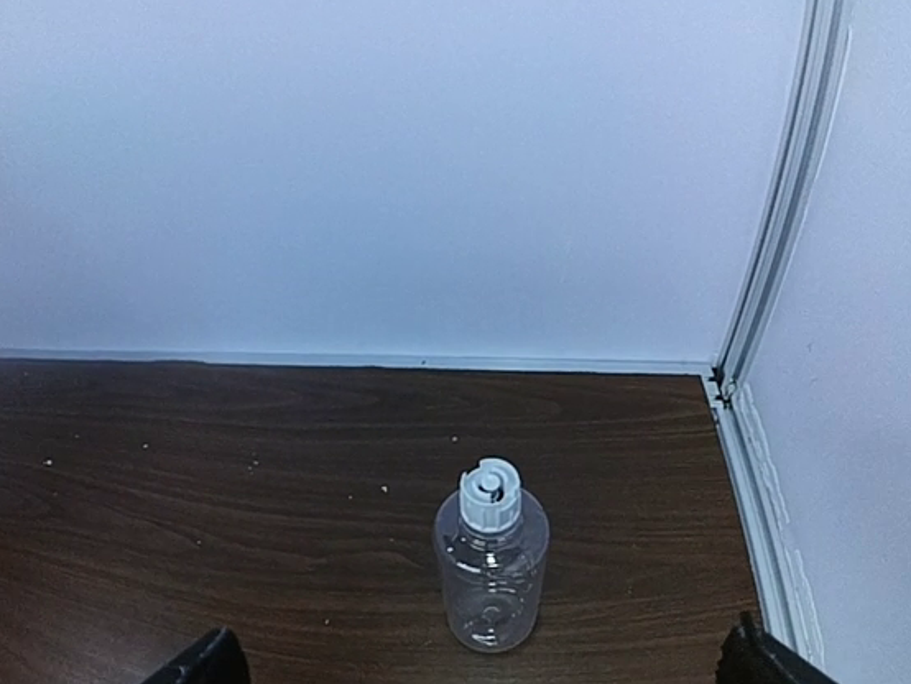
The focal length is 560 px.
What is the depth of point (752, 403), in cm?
57.5
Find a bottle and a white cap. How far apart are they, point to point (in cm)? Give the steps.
Bottle: pixel (490, 526), depth ≈ 28.4 cm
White cap: pixel (490, 489), depth ≈ 27.8 cm
Difference across the image ≈ 2.2 cm
Depth difference = 28.4 - 27.8 = 0.6 cm
Total distance = √(difference across the image² + depth difference²) = √(2.2² + 0.6²) = 2.3 cm
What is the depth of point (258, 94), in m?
0.44
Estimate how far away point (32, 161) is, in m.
0.48
